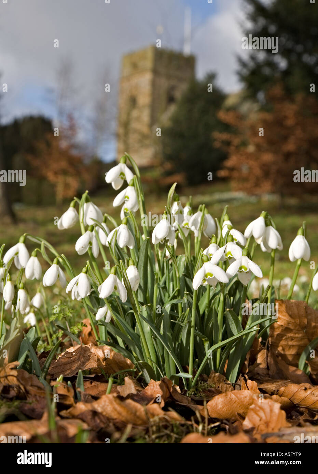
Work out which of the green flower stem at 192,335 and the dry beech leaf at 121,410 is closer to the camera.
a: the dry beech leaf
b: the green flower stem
a
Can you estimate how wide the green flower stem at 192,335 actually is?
0.003 m
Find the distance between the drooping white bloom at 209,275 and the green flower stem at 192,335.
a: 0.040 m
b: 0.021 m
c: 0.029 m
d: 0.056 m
d
